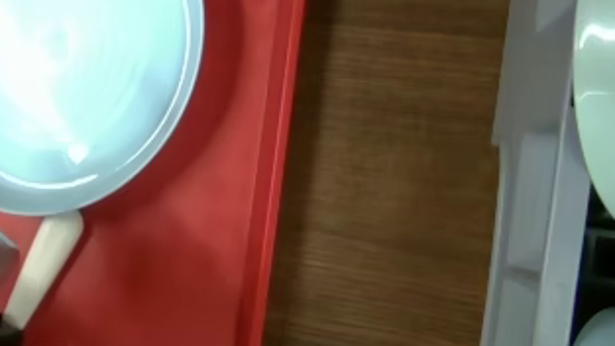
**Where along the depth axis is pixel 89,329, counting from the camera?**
12.7 inches

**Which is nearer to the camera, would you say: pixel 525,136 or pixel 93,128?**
Pixel 525,136

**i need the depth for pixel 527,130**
9.4 inches

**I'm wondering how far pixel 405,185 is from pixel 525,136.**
2.9 inches

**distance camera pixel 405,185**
12.0 inches

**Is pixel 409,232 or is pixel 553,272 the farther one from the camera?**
Pixel 409,232

